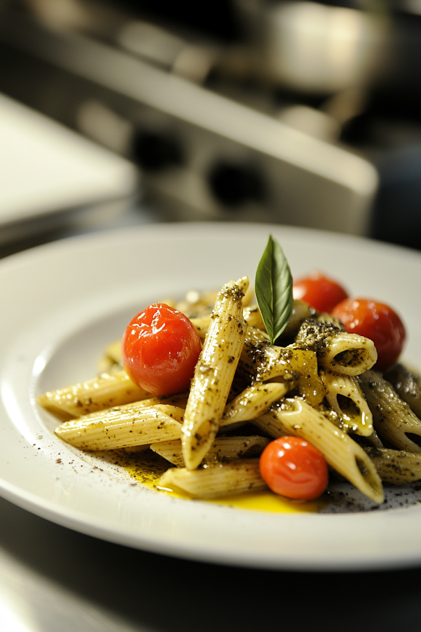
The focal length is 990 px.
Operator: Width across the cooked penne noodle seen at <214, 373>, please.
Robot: 1.0 cm
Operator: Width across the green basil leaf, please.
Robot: 1.0 cm
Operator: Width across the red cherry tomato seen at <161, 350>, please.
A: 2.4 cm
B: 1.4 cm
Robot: A
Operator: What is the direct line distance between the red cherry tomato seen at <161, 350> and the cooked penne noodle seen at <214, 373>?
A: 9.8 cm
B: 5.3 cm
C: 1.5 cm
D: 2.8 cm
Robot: C
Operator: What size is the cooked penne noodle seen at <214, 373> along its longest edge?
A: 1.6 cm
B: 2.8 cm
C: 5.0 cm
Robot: C
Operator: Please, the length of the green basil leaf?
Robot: 2.9 cm
